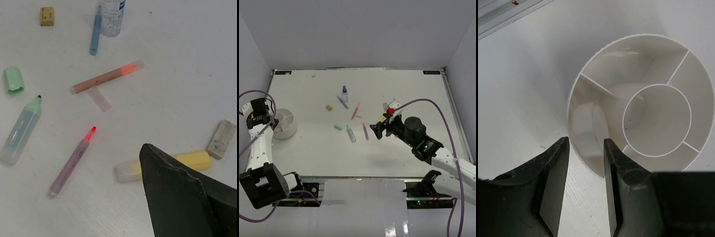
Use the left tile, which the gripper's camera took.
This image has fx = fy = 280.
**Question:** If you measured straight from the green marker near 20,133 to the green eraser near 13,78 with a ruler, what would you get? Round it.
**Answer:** 9 cm.

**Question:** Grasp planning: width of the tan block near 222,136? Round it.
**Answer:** 2 cm.

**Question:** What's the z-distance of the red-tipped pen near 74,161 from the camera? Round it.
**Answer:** 34 cm.

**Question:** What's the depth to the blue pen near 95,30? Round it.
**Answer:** 45 cm.

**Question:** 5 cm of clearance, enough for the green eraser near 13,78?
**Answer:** Yes.

